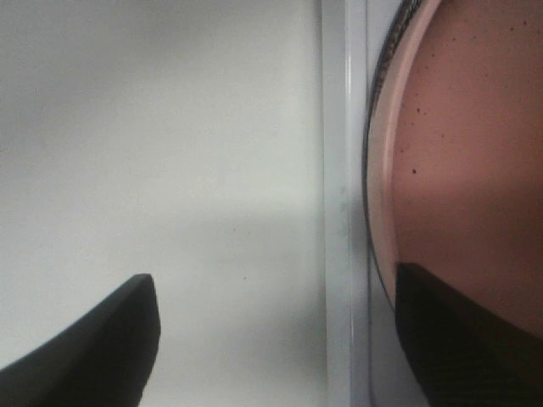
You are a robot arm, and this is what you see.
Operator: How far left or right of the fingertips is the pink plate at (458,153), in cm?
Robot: right by 7 cm
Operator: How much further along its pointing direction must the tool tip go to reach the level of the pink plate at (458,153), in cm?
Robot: 5 cm
